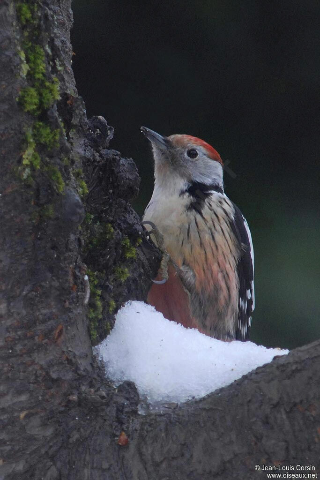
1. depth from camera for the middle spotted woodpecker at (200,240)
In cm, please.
approximately 42 cm
